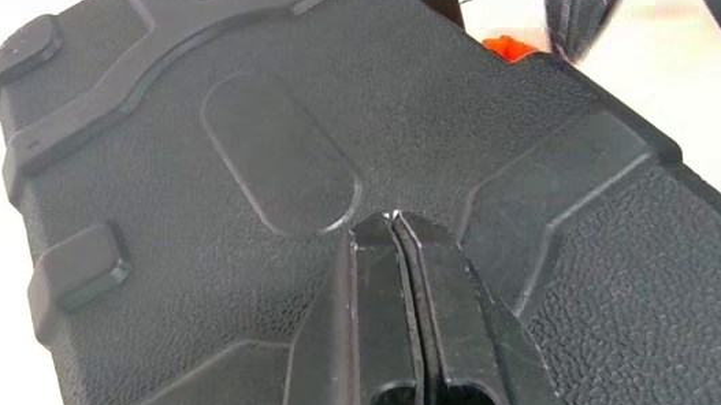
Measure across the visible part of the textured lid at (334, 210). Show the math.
Real size ≈ 16.7 cm
Endpoints: (26, 223), (717, 194)
Apparent size = √((717 − 26)² + (223 − 194)²) = 692 px
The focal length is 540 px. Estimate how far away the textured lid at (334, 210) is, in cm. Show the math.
Depth = focal length × real size ÷ apparent size = 540 × 16.7 ÷ 692 = 13.0 cm
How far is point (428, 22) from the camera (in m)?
0.148
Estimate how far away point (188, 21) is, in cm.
17.8
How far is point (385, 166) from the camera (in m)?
0.124
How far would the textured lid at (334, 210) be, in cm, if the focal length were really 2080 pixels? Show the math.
Depth = focal length × real size ÷ apparent size = 2080 × 16.7 ÷ 692 = 50.2 cm
